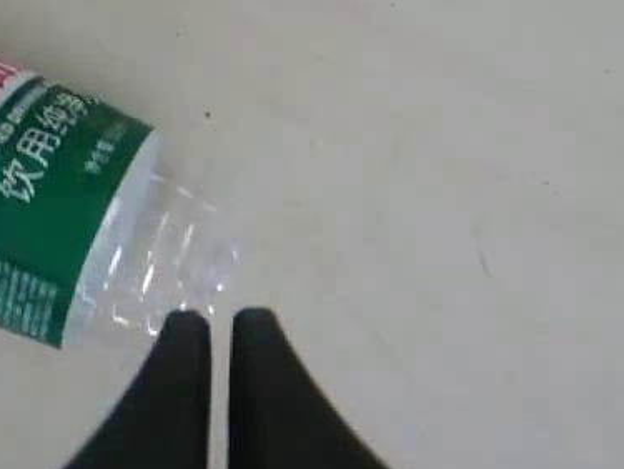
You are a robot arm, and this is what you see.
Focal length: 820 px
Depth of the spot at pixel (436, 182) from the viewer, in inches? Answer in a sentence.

The z-distance from the camera to the spot at pixel (436, 182) is 10.9 in.

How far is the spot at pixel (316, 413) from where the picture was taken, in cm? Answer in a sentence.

From the lens, the spot at pixel (316, 413) is about 9.1 cm away.

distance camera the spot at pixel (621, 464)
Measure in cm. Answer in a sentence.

The distance from the camera to the spot at pixel (621, 464) is 29.4 cm.

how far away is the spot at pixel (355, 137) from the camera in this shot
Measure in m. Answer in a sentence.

Looking through the camera, the spot at pixel (355, 137) is about 0.273 m away.

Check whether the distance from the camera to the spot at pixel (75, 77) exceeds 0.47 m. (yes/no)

no

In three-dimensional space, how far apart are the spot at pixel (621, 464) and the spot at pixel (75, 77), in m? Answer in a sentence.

distance from the spot at pixel (621, 464) to the spot at pixel (75, 77) is roughly 0.222 m

